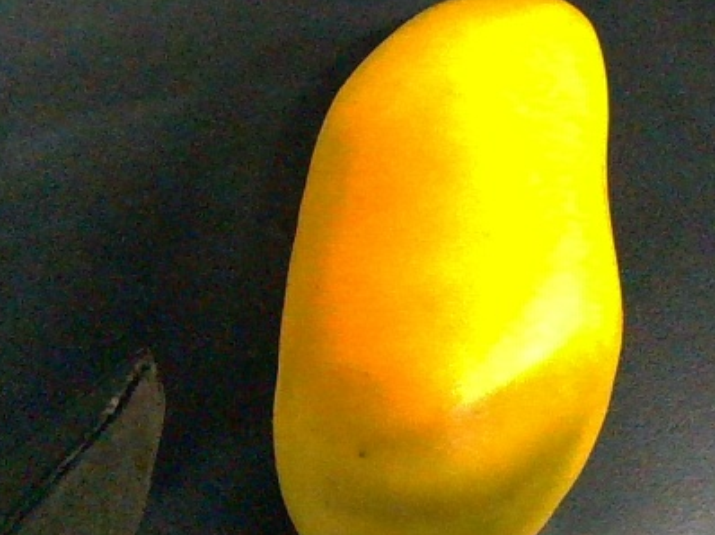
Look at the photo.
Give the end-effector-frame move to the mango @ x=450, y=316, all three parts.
0.2 cm right / 0.2 cm up / 1.0 cm forward.
